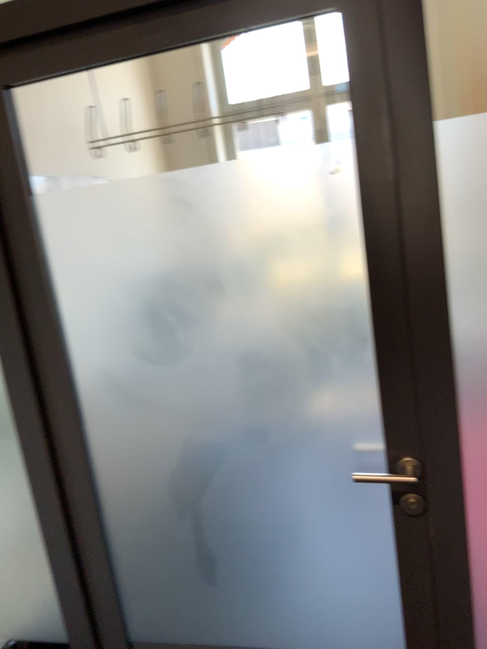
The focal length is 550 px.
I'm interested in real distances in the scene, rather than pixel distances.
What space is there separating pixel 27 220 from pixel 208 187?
0.45 m

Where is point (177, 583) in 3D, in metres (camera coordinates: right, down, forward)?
(-0.17, 0.71, 1.45)

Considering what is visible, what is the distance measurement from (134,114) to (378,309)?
370 centimetres

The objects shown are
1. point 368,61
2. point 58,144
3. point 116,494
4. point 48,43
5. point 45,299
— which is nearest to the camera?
point 368,61

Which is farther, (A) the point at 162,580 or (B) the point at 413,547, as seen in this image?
(A) the point at 162,580

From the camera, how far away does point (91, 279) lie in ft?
4.29

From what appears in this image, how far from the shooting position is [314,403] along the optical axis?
1.25 metres

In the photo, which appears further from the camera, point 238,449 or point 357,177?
point 238,449

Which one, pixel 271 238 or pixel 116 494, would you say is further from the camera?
pixel 116 494

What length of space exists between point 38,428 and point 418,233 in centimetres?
103

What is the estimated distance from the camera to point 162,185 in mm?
1235

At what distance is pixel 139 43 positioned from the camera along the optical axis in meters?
1.17

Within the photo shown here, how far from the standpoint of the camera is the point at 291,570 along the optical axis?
1.36 metres

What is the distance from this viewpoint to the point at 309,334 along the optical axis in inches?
48.3

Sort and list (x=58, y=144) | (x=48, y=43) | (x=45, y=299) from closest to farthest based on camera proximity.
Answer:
(x=48, y=43) → (x=45, y=299) → (x=58, y=144)

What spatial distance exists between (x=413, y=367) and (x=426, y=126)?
0.48m

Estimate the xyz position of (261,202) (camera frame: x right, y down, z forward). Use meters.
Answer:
(0.04, -0.25, 1.19)

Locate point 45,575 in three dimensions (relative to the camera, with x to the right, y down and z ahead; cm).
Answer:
(-55, 72, 153)

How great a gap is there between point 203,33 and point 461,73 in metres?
3.96

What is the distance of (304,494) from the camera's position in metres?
1.31

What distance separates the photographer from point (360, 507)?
1.28m

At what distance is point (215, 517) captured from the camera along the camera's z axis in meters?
1.38

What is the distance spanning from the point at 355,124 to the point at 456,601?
106 cm
